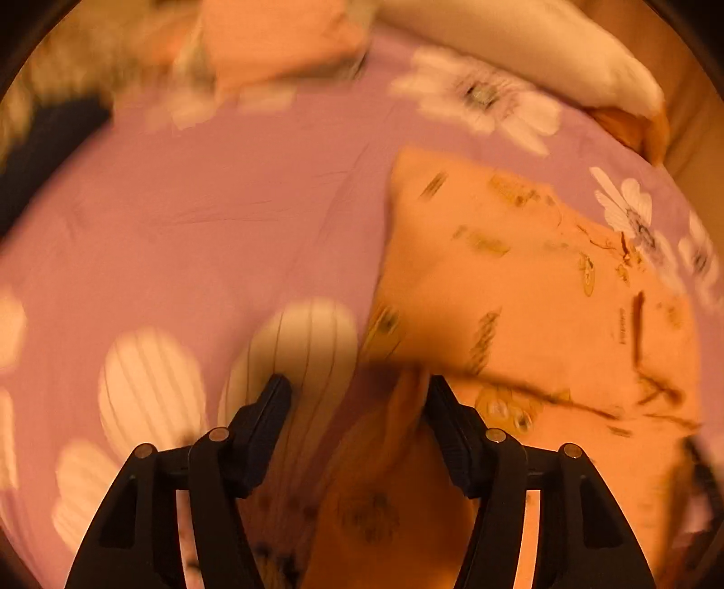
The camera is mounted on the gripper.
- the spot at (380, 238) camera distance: 151 millimetres.
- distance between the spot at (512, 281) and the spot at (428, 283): 45 millimetres.
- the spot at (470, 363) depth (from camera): 109 millimetres.
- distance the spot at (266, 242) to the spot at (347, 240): 45 millimetres.
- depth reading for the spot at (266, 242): 143 millimetres.
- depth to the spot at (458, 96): 274 millimetres.
